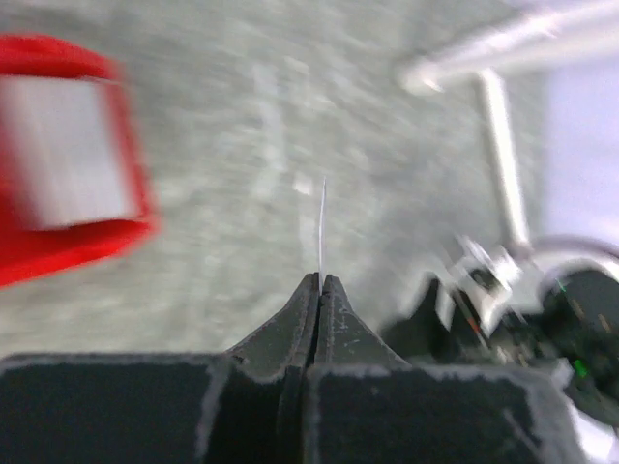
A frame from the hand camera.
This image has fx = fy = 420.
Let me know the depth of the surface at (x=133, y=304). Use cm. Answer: approximately 33.7 cm
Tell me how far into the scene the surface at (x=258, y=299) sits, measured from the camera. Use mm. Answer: approximately 407 mm
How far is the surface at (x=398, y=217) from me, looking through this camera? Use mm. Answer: approximately 529 mm
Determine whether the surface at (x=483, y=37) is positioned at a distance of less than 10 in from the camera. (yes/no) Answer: no
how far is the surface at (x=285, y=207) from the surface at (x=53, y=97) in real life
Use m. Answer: approximately 0.217 m
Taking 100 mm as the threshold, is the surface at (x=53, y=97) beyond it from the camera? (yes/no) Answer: yes
